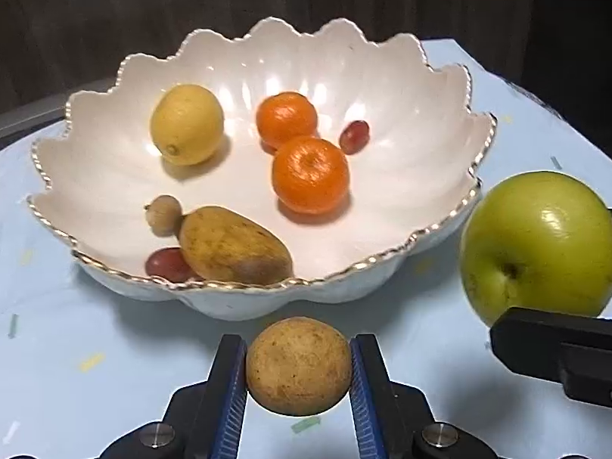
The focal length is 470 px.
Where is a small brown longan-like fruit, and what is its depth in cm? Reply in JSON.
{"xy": [298, 365], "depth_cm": 10.5}
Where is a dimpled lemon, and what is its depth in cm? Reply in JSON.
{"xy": [186, 123], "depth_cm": 29.7}
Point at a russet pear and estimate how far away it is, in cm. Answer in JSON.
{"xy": [234, 246], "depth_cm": 21.1}
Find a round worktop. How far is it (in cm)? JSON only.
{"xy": [16, 398], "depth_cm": 20.7}
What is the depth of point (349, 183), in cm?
27.8
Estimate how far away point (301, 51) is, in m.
0.368
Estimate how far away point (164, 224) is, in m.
0.275
